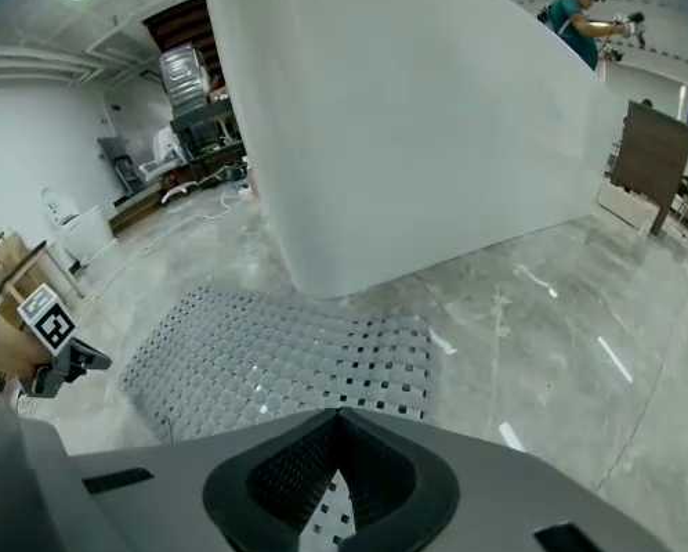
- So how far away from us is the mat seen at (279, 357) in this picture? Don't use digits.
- Thirty-three centimetres
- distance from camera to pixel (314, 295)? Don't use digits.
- Forty-four centimetres
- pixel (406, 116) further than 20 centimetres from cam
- Yep
